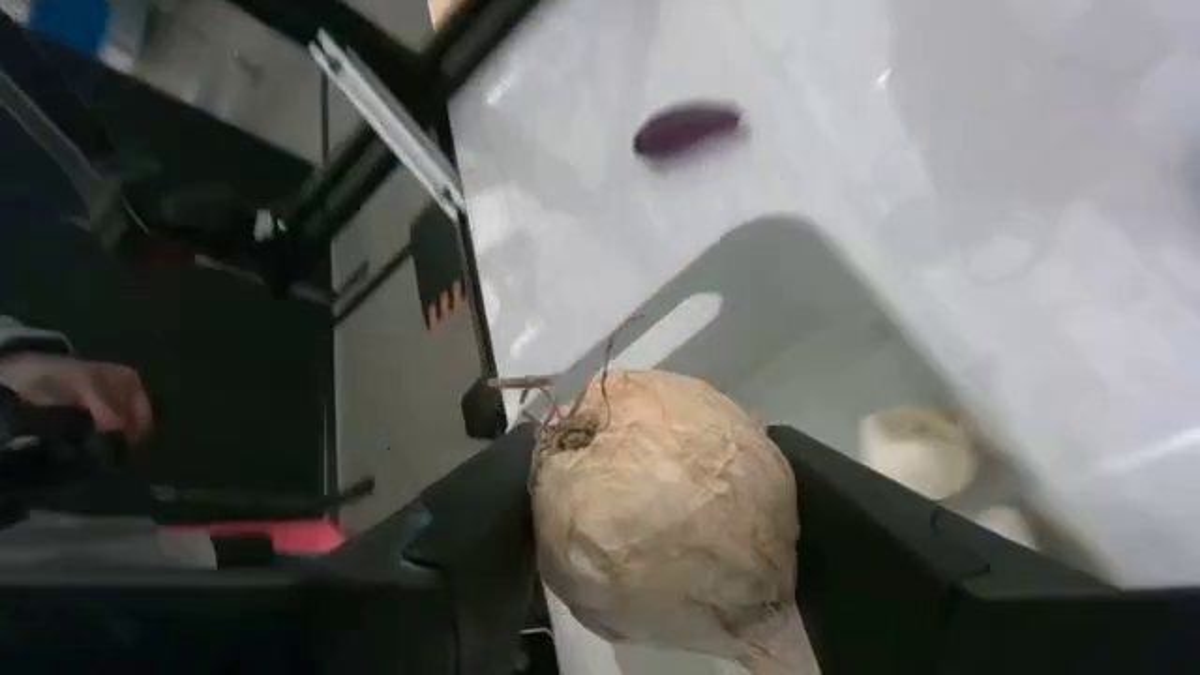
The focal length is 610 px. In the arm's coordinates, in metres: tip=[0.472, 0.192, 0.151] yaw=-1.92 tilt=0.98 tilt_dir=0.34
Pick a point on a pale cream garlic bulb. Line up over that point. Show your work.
Pale cream garlic bulb: at (664, 484)
Where the gripper would land: (661, 445)
Offset right in the image ≈ 0.016 m
Offset up in the image ≈ -0.010 m
Image right, in the arm's axes = (cos(yaw), sin(yaw)) = (cos(-1.92), sin(-1.92)) = (-0.342, -0.940)
Image up, in the arm's axes = (-sin(yaw), cos(yaw)) = (0.940, -0.342)
Move = offset right × image right + offset up × image up = 0.016 × (-0.342, -0.940) + (-0.010) × (0.940, -0.342) = (-0.015, -0.012) m
New position = tip + move = (0.472, 0.192) + (-0.015, -0.012) = (0.457, 0.180) m
Length of the move = √((-0.015)² + (-0.012)²) = 0.019 m
Already lined up (within 0.02 m)? 0.019 < 0.02, so yes
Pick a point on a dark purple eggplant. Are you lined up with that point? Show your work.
Dark purple eggplant: at (698, 120)
Where the gripper would land: (661, 445)
Offset right in the image ≈ -0.074 m, after correcting for the viewing angle (in raw pixels, the point is right of the landing spot)
Offset up in the image ≈ 0.190 m
Image right, in the arm's axes = (cos(yaw), sin(yaw)) = (cos(-1.92), sin(-1.92)) = (-0.342, -0.940)
Image up, in the arm's axes = (-sin(yaw), cos(yaw)) = (0.940, -0.342)
Move = offset right × image right + offset up × image up = -0.074 × (-0.342, -0.940) + 0.190 × (0.940, -0.342) = (0.204, 0.005) m
New position = tip + move = (0.472, 0.192) + (0.204, 0.005) = (0.676, 0.197) m
Length of the move = √(0.204² + 0.005²) = 0.204 m
Lined up (within 0.02 m)? 0.204 ≥ 0.02, so no
